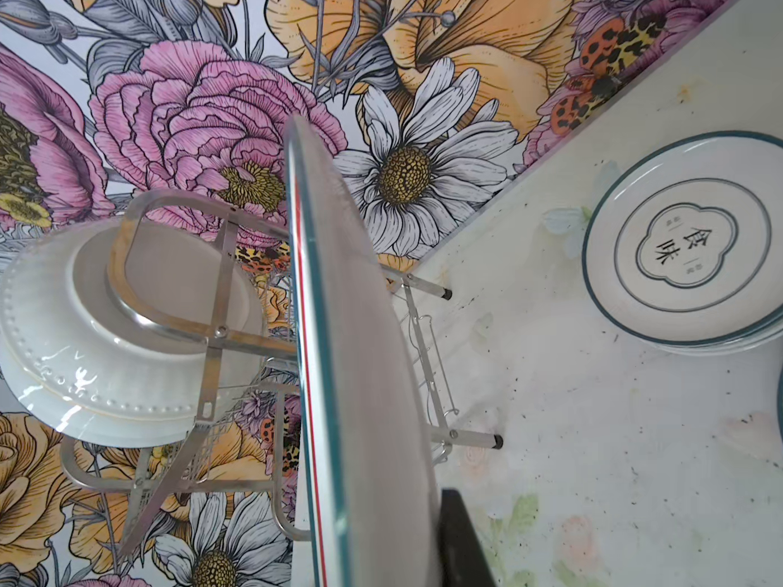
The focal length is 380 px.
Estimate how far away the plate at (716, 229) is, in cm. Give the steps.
Real size ≈ 17.7 cm
Edges: (661, 150), (763, 328)
Apparent size = √((763 − 661)² + (328 − 150)²) = 205 px
Depth = focal length × real size / apparent size = 380 × 17.7 / 205 = 32.8 cm
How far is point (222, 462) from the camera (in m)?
0.828
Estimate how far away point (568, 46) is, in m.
0.434
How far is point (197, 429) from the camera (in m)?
0.274
